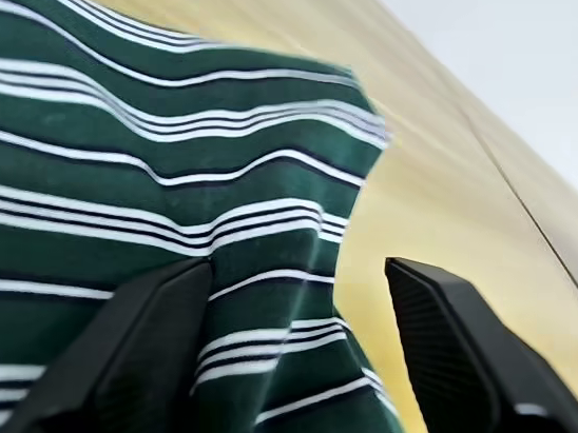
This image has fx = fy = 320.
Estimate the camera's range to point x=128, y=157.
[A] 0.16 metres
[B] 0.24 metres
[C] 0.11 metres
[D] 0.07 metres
[C] 0.11 metres
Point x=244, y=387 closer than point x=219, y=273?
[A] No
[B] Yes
[B] Yes
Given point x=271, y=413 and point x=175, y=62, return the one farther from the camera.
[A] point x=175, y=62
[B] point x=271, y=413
[A] point x=175, y=62
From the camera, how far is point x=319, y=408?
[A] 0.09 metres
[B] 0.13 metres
[A] 0.09 metres
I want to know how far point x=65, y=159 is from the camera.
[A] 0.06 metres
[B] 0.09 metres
[B] 0.09 metres
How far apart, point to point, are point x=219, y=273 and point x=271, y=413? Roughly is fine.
0.04 metres.
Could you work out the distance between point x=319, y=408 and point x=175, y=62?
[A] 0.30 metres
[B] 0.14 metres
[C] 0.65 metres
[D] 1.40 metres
[B] 0.14 metres
